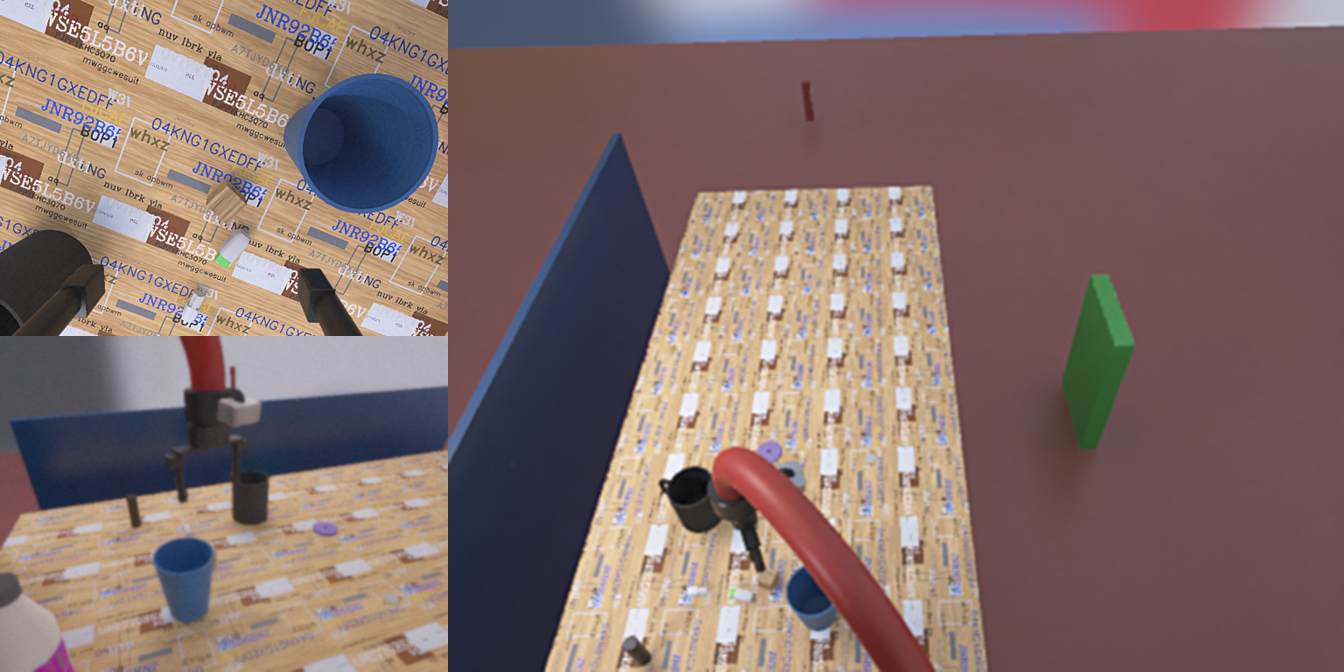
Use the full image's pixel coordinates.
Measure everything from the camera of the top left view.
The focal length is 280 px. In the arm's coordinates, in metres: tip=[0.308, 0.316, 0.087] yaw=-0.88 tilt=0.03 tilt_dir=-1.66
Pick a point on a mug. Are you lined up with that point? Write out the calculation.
Mug: at (35, 274)
Going straight down, the gripper lands at: (210, 207)
Offset right in the picture ~ -0.136 m
Offset up in the picture ~ -0.044 m
Picture right, in the arm's axes = (cos(yaw), sin(yaw)) = (cos(-0.88), sin(-0.88)) = (0.637, -0.771)
Picture up, in the arm's axes = (-sin(yaw), cos(yaw)) = (0.771, 0.637)
Move = offset right * picture right + offset up * picture up = -0.136 * (0.637, -0.771) + (-0.044) * (0.771, 0.637) = (-0.121, 0.077) m
Target = tip + move = (0.308, 0.316) + (-0.121, 0.077) = (0.187, 0.393) m
Length of the move = sqrt((-0.121)**2 + 0.077**2) = 0.143 m
Lined up (within 0.02 m)? 0.143 >= 0.02, so no
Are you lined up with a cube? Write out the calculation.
Cube: at (225, 201)
Going straight down, the gripper lands at: (210, 207)
Offset right in the picture ~ 0.014 m
Offset up in the picture ~ 0.006 m
Picture right, in the arm's axes = (cos(yaw), sin(yaw)) = (cos(-0.88), sin(-0.88)) = (0.637, -0.771)
Picture up, in the arm's axes = (-sin(yaw), cos(yaw)) = (0.771, 0.637)
Move = offset right * picture right + offset up * picture up = 0.014 * (0.637, -0.771) + 0.006 * (0.771, 0.637) = (0.014, -0.007) m
Target = tip + move = (0.308, 0.316) + (0.014, -0.007) = (0.322, 0.309) m
Length of the move = sqrt(0.014**2 + (-0.007)**2) = 0.016 m
Lined up (within 0.02 m)? 0.016 < 0.02, so yes
